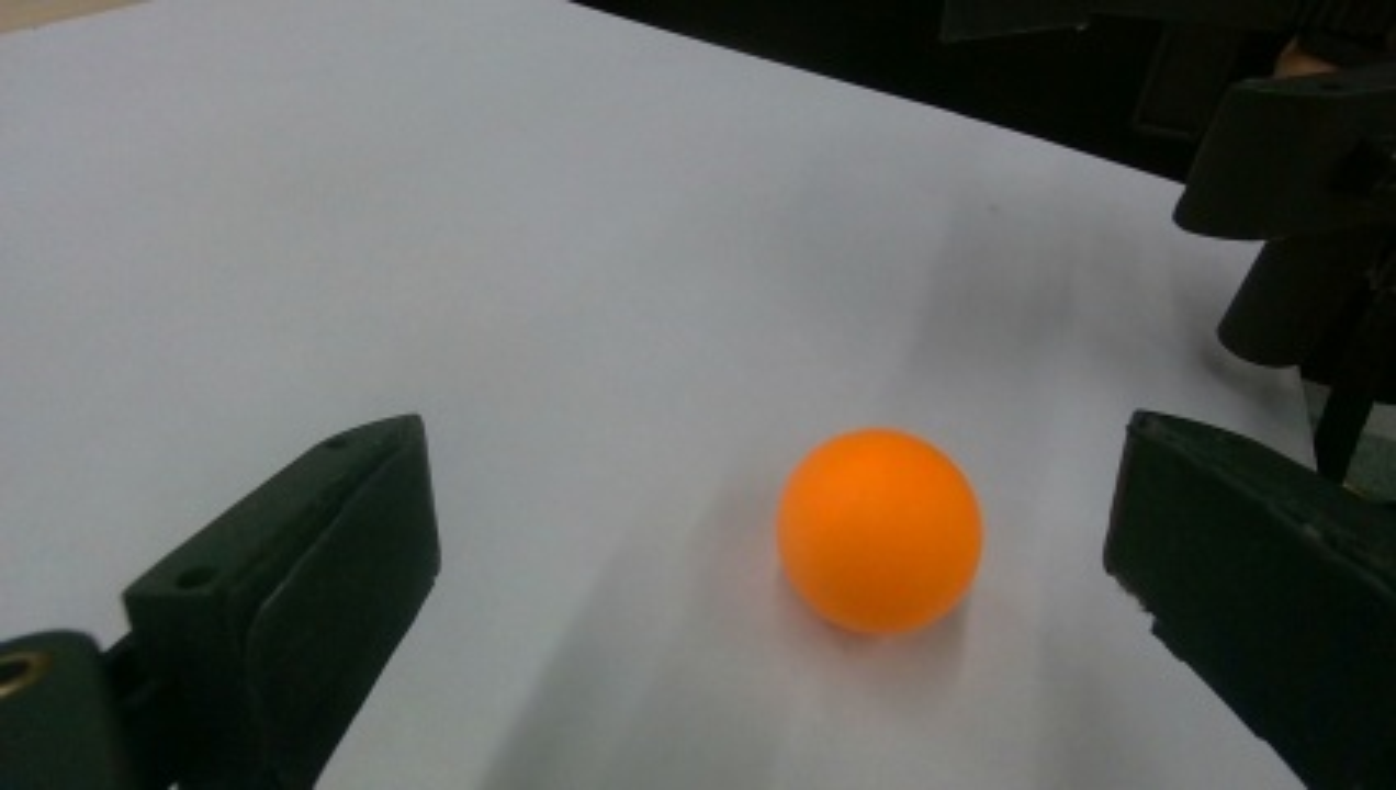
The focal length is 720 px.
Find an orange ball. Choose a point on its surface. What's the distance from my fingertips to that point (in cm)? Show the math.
Where the fingertips would meet: at (759, 442), depth ≈ 11.4 cm
Orange ball: at (880, 528), depth ≈ 12.8 cm
Forward = object depth − fingertip depth = 12.8 − 11.4 = 1.4 cm
Right of the fingertips ≈ 2.3 cm
Down from the fingertips ≈ 1.6 cm
Total distance = √(forward² + right² + down²) = √(1.4² + 2.3² + 1.6²) = 3.1 cm
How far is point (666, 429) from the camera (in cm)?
18.5
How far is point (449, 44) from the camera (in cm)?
34.2
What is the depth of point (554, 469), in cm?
17.1
